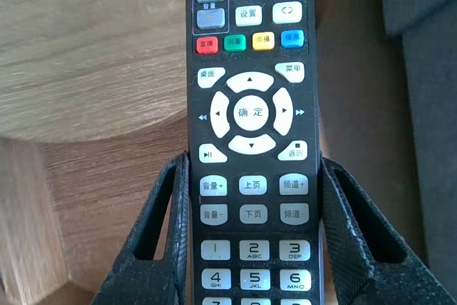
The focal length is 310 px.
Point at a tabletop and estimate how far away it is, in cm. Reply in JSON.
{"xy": [48, 67], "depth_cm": 21.8}
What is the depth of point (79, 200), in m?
0.307
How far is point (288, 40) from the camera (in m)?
0.102
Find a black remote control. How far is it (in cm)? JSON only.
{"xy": [251, 112], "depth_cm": 10.2}
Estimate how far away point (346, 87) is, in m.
0.713
